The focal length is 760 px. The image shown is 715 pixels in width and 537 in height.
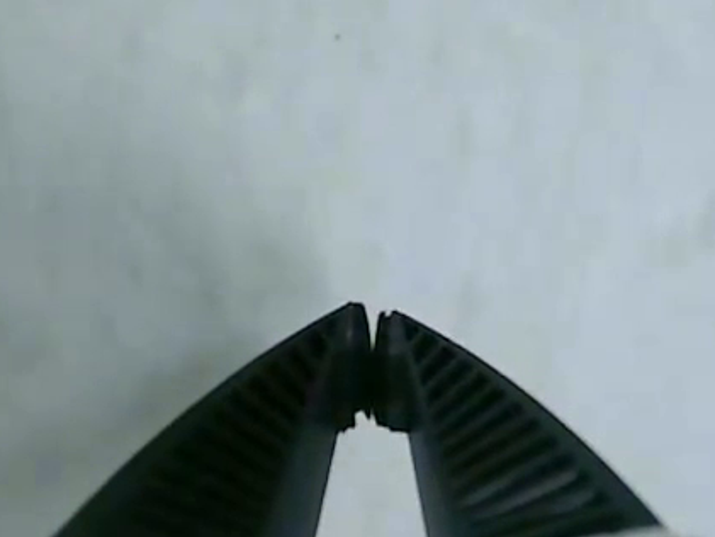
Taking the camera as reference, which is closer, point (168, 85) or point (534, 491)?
point (534, 491)

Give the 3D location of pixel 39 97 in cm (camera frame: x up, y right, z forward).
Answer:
(3.1, -5.7, 14.3)

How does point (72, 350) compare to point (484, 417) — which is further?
point (72, 350)

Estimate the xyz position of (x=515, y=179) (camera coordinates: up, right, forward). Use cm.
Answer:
(2.0, 3.6, 17.2)

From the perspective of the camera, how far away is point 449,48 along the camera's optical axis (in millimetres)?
166

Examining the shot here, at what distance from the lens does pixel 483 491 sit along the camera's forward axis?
91 mm

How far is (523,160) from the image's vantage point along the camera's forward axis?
6.78 inches

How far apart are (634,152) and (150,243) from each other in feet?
0.372

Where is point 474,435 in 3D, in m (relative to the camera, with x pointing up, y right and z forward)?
(-0.022, 0.015, 0.100)

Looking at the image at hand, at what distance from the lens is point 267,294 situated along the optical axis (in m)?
0.157

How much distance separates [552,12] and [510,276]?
62 mm

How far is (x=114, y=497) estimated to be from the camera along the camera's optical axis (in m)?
0.095

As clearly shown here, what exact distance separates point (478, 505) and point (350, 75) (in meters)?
0.099

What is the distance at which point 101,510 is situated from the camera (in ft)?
0.306

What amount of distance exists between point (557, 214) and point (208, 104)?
8.2cm

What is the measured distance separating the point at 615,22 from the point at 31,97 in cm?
12.8

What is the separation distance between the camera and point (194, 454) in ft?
0.330

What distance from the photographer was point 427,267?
6.58 inches

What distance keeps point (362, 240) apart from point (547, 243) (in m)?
0.045

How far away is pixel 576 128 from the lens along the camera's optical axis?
0.578ft
